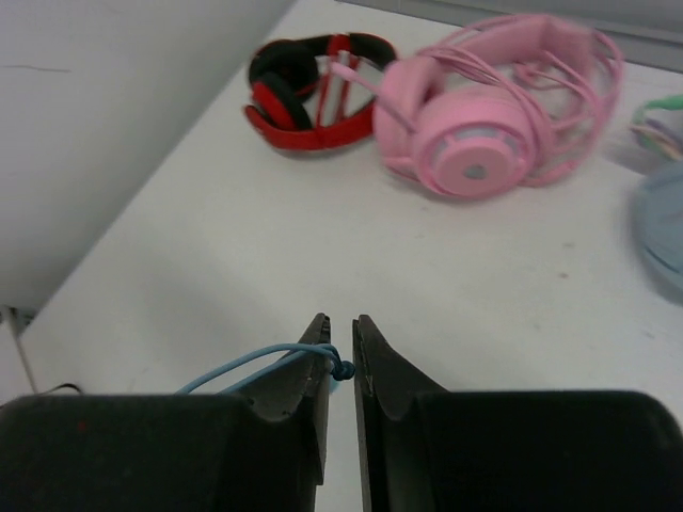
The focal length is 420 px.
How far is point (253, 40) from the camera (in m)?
0.752
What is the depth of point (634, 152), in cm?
34.7
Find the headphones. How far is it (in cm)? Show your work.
Position in the image: (482, 139)
Opposite edges: (377, 141), (622, 72)
Span in pixels = sqrt((622 - 377)**2 + (141 - 72)**2) = 255 px
Real span ~ 20.5 cm
Distance = focal length * real span / span in pixels = 420 * 20.5 / 255 = 33.8 cm
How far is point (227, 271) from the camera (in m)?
0.495
